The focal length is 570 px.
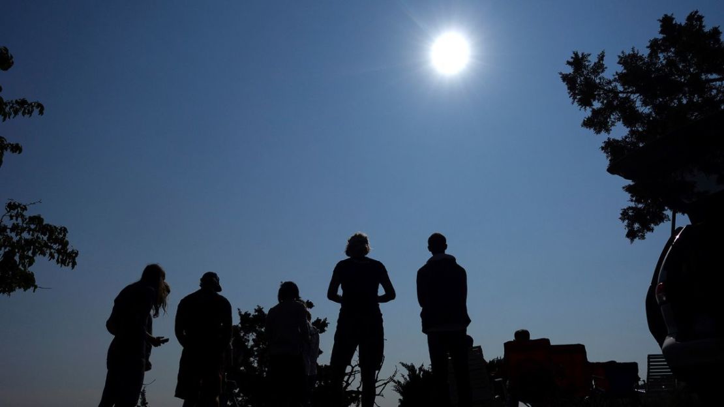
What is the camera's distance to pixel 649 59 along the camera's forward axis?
1677 cm

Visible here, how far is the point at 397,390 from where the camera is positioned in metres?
11.8

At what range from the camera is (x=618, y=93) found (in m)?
17.1

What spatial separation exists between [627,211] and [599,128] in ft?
8.72

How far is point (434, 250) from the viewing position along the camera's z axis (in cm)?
638

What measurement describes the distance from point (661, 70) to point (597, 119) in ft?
7.09

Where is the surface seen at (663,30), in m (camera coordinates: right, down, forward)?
(8.97, -5.14, 16.84)

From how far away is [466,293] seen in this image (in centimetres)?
607

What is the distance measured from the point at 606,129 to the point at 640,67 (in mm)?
1990

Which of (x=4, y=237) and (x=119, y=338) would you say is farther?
(x=4, y=237)

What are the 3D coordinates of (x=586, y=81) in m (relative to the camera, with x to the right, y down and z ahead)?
(6.89, -3.73, 17.33)

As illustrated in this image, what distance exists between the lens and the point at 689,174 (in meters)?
3.49

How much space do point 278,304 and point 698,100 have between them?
13872mm

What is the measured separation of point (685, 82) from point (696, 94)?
506 millimetres

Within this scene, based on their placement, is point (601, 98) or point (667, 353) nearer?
point (667, 353)

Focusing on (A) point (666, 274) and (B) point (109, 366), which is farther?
(B) point (109, 366)

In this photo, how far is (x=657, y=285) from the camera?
359cm

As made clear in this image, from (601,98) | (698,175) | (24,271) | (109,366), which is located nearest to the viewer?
(698,175)

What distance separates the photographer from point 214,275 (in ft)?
19.6

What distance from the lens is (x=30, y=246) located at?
48.0 ft

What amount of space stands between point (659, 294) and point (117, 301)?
4.59m

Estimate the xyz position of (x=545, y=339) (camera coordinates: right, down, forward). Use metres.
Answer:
(2.46, 1.82, 7.58)

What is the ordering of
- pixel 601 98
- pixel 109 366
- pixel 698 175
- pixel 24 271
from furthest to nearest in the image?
pixel 601 98 → pixel 24 271 → pixel 109 366 → pixel 698 175
